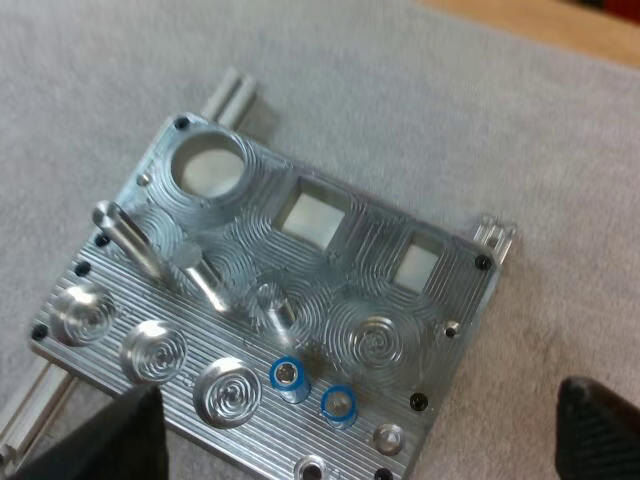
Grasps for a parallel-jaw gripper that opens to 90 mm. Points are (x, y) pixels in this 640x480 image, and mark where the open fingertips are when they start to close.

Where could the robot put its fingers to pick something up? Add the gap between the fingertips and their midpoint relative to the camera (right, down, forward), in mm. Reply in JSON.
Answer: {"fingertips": [[175, 293], [226, 253]], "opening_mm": 38, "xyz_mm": [-76, 14, 364]}

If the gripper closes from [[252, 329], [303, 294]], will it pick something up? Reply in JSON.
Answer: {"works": true}

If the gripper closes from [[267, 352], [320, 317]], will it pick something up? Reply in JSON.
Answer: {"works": false, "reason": "slips"}

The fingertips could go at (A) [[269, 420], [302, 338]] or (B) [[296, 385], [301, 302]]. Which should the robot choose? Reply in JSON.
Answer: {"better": "A", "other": "finger_hits_object"}

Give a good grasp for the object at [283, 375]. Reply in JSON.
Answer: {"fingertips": [[263, 405], [320, 358]]}

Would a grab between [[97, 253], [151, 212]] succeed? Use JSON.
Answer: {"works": true}

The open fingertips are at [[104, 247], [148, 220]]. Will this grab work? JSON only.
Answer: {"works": true}

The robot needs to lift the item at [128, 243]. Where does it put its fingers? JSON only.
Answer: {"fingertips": [[102, 256], [152, 214]]}

